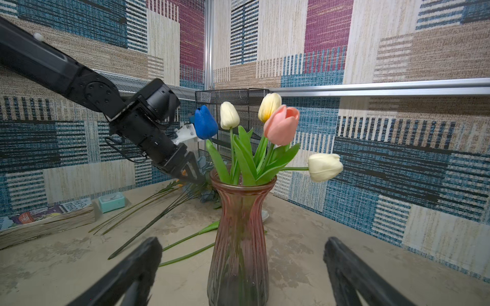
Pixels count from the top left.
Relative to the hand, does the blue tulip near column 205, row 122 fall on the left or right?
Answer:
left
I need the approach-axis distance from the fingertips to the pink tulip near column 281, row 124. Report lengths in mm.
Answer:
101
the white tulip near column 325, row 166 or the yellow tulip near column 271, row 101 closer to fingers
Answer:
white tulip
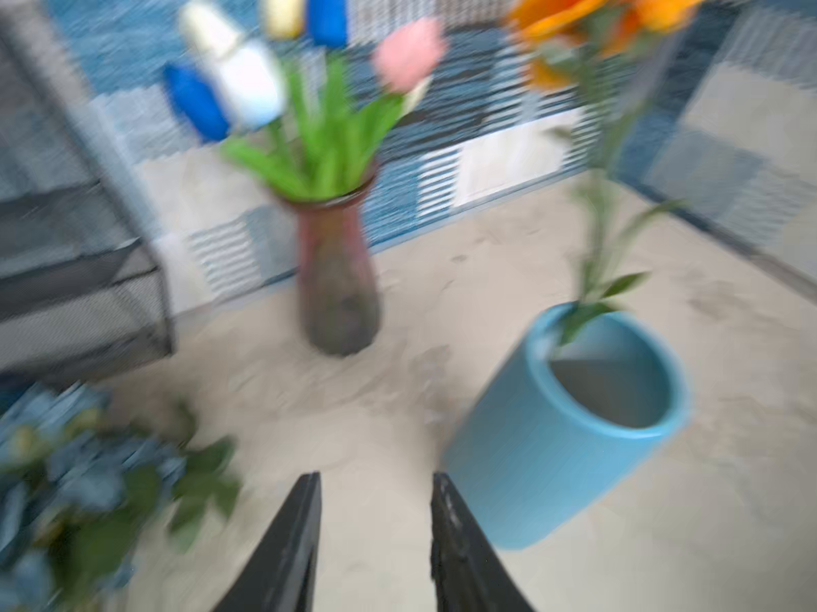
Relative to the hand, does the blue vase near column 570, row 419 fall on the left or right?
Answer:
right
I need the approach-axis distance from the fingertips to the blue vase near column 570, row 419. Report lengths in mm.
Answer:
50
